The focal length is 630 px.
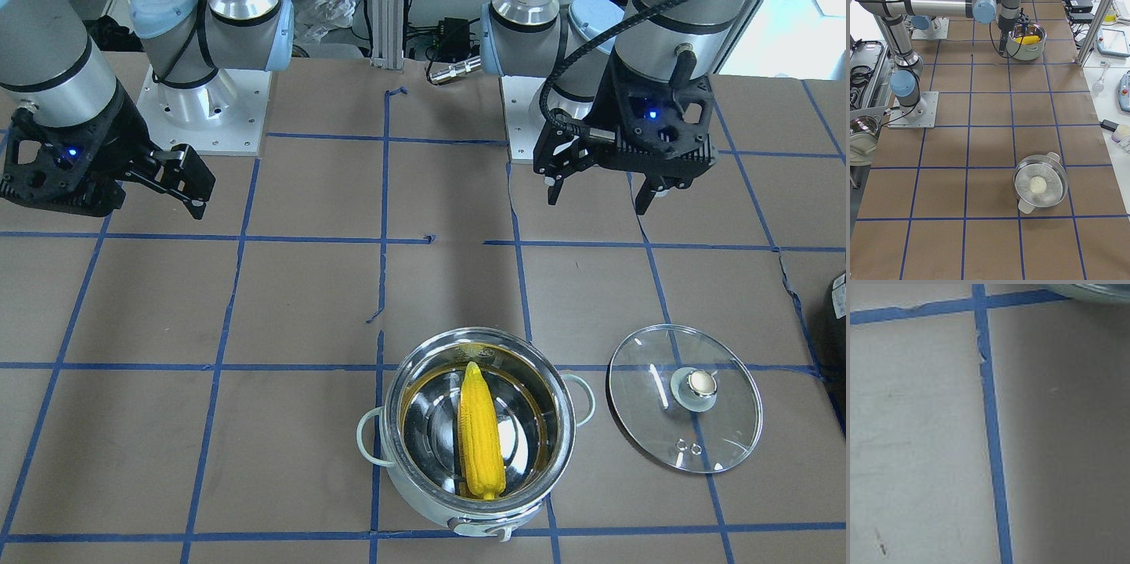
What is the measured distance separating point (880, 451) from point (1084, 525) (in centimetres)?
17.4

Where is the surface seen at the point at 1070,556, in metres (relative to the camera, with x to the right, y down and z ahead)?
(0.065, 0.108, 0.522)

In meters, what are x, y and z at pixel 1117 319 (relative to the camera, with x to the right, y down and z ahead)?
(0.096, -0.079, 0.476)

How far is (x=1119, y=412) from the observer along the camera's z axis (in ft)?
1.620

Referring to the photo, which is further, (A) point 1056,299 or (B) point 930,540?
(B) point 930,540

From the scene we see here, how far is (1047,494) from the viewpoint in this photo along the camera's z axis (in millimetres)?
510

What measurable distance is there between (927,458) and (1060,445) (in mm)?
105

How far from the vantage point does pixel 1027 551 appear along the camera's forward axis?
521mm

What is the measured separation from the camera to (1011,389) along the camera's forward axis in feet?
1.605

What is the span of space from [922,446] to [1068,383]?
125 millimetres

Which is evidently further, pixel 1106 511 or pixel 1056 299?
pixel 1106 511

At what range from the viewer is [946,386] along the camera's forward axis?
1.605ft

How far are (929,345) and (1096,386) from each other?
0.133 m

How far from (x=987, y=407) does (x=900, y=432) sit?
71 millimetres

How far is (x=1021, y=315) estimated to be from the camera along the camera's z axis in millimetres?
476

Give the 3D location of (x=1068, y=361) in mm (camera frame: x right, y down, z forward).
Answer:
(60, -48, 484)

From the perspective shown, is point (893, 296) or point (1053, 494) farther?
point (1053, 494)

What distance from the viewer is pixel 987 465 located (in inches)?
19.85

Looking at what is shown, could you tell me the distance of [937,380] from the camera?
19.21 inches

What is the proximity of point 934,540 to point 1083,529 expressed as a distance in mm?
121

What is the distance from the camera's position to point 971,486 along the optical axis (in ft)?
1.667
